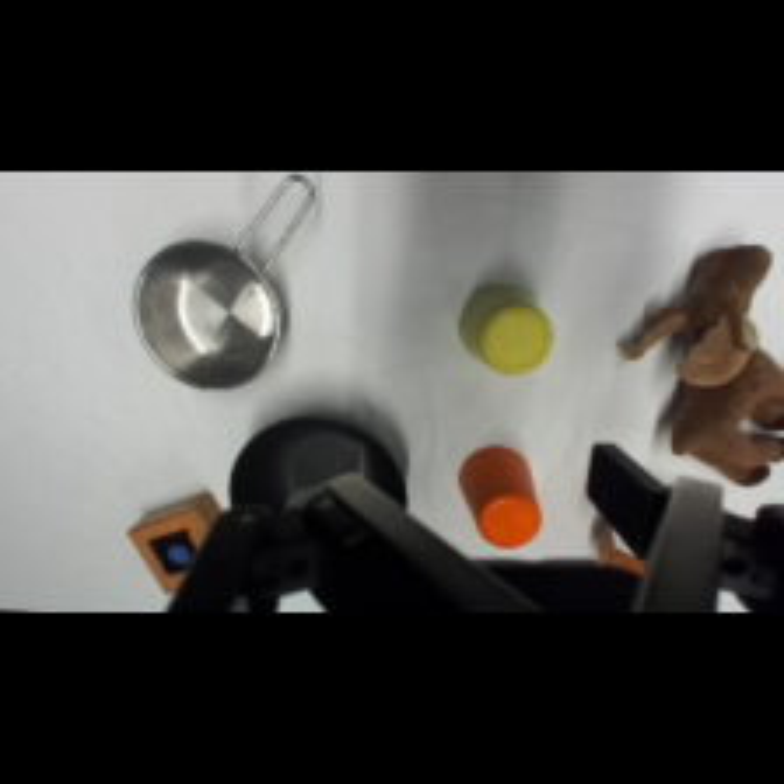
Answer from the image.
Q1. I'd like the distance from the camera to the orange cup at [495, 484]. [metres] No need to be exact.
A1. 0.40 metres

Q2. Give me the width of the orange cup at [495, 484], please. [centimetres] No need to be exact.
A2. 6 centimetres

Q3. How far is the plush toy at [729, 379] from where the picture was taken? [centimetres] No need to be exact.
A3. 37 centimetres

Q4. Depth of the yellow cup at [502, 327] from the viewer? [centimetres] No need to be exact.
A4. 33 centimetres

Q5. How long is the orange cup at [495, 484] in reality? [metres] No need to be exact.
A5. 0.10 metres

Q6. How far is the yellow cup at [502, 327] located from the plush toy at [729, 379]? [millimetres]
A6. 213 millimetres

